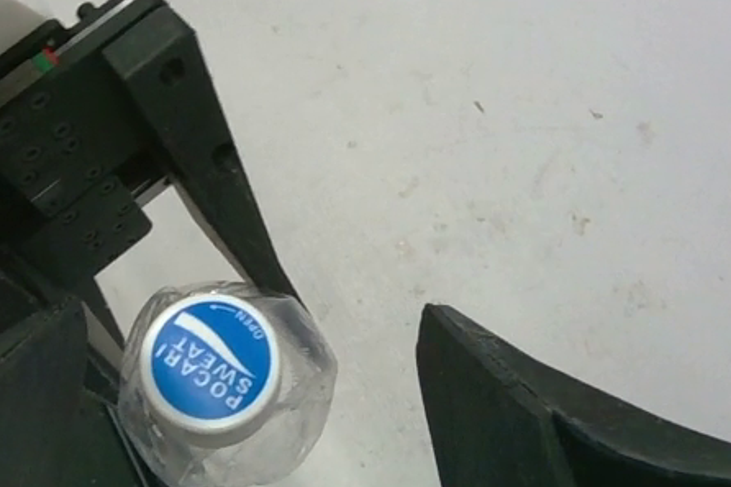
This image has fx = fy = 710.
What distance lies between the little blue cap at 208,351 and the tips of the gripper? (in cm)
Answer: 1.2 cm.
